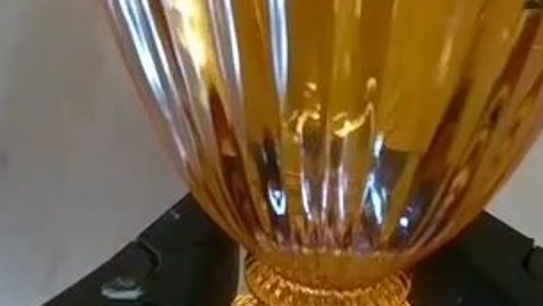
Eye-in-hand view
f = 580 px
The distance between the lens and pixel x=186, y=262 is 72 millimetres.
Pixel x=295, y=280 is at a depth of 72 millimetres.
From the viewpoint of this photo, pixel x=352, y=79 is 61 millimetres away.
The camera sees pixel x=245, y=113 at a depth of 64 millimetres.
Relative to the camera, pixel x=461, y=281 sits at a depth of 77 millimetres.
Measured point to point, pixel x=245, y=113 and pixel x=461, y=281 are 37 millimetres apart.
The distance between the lens and pixel x=515, y=6 is 60 millimetres.
